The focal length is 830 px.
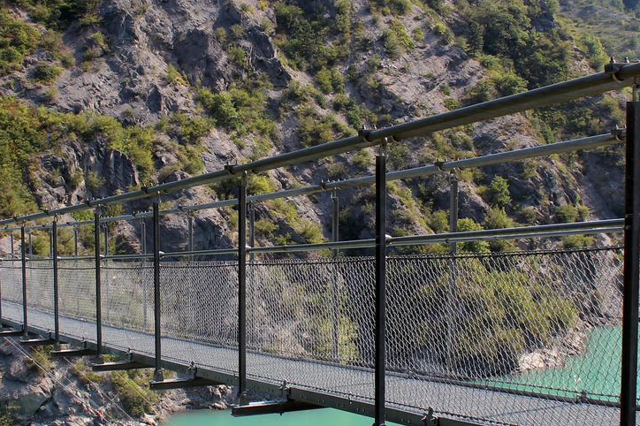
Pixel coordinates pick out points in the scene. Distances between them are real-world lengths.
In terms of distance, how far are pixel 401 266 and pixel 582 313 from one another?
63 cm

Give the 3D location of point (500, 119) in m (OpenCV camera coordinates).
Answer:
(6.98, -3.62, 32.76)

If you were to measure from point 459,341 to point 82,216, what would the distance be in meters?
20.8

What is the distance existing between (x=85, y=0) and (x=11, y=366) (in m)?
13.5

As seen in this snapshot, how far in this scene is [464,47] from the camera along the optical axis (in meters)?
34.3

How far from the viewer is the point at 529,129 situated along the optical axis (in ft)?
104

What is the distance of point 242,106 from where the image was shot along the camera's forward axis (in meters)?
28.2

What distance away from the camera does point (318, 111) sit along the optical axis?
97.6 feet

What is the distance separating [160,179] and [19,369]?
7514 mm

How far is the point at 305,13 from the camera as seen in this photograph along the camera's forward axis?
32.5m

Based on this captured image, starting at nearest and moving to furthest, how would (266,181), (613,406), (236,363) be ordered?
(613,406) < (236,363) < (266,181)

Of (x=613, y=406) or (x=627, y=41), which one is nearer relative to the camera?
(x=613, y=406)

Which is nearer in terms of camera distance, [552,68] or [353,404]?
[353,404]

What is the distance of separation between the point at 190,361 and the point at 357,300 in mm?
1137

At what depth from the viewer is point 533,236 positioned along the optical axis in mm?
2366

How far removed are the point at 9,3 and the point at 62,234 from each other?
384 inches

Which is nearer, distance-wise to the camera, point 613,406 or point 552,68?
point 613,406

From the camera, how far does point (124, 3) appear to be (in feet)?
90.6

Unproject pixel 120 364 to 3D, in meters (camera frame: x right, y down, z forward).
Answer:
(-1.11, 0.84, 4.58)

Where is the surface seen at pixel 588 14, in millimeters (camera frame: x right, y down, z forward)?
(16058, -11931, 51043)

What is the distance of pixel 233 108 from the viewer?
90.8 ft

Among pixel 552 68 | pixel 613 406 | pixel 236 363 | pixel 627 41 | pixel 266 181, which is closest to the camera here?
pixel 613 406

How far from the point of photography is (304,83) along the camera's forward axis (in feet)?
99.3
